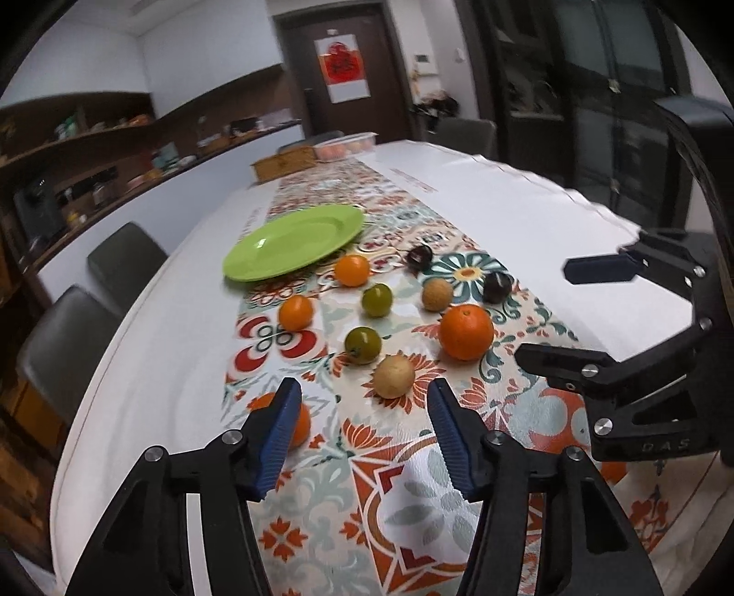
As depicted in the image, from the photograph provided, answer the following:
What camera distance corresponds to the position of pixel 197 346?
276mm

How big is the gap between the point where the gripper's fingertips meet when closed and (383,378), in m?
0.044

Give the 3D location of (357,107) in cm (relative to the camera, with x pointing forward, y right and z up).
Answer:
(200.3, -5.9, 178.3)

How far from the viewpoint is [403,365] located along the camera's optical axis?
0.174m

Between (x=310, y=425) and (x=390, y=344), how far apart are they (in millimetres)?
89

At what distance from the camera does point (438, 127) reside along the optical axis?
87.0cm

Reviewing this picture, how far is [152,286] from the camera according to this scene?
47.1 cm

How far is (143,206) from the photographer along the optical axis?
1047mm

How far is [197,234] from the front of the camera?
0.687 m

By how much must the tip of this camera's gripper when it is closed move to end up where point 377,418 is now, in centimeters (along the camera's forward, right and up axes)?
(4.3, 0.9, -3.4)

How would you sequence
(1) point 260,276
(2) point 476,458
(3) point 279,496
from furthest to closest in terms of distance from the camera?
(1) point 260,276, (3) point 279,496, (2) point 476,458

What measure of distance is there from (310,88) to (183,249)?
2.124 m

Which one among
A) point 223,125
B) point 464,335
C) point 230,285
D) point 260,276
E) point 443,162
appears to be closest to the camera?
point 464,335

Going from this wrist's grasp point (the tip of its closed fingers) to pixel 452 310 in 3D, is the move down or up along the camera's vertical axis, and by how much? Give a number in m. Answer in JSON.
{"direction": "up", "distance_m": 0.035}

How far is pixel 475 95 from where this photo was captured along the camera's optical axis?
1458 mm

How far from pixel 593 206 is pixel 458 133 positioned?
23.84 inches

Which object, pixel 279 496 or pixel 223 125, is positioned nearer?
pixel 279 496

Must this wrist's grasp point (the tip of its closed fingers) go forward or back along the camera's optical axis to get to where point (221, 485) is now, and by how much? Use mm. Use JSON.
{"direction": "back", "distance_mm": 76}

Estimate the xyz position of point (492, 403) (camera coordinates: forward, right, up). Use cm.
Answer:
(16.0, 8.2, -5.9)

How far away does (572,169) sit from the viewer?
41.41 inches

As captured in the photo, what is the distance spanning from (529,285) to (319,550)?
0.270 meters

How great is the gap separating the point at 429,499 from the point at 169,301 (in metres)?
0.460

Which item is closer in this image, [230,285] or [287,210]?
[230,285]

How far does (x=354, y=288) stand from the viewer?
0.290m

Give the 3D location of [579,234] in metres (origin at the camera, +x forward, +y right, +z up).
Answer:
(0.287, 0.290, 0.104)

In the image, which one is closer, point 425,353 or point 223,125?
point 425,353

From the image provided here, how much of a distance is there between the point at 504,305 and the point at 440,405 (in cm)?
16.0
